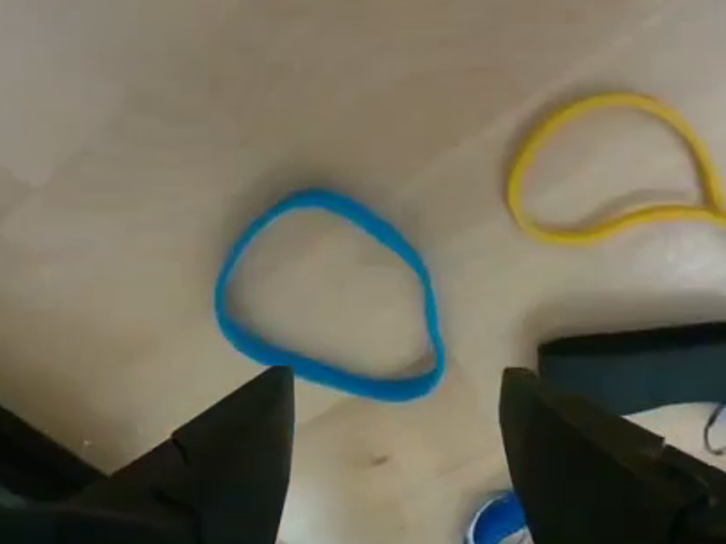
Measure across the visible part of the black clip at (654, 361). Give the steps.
True size ≈ 2.0 cm
Endpoints: (651, 329), (659, 405)
Size in pixels = √((659 − 651)² + (405 − 329)²) = 76 px
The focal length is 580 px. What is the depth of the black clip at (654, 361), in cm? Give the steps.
Distance = focal length × true size ÷ size in pixels = 580 × 2.0 ÷ 76 = 15.3 cm
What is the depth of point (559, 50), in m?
0.112
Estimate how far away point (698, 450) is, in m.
0.184
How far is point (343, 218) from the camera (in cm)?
13.0
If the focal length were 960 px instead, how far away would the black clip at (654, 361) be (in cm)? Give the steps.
Distance = focal length × true size ÷ size in pixels = 960 × 2.0 ÷ 76 = 25.3 cm
